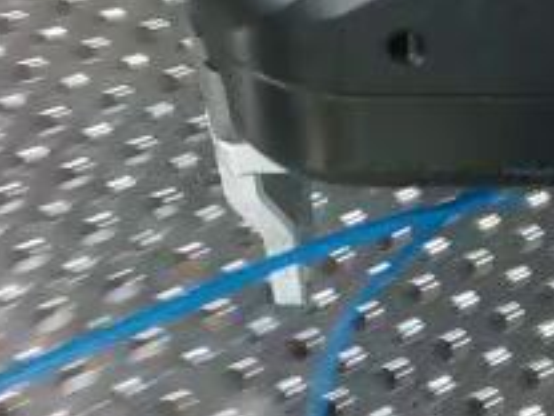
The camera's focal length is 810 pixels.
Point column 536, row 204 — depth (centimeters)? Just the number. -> 26.2
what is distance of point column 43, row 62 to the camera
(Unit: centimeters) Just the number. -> 27.6
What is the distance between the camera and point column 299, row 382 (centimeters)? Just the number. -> 23.5
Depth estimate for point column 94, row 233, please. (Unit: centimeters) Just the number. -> 25.2
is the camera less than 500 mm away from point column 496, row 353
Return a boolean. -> True
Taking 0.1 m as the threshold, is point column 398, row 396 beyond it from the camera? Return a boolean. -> True
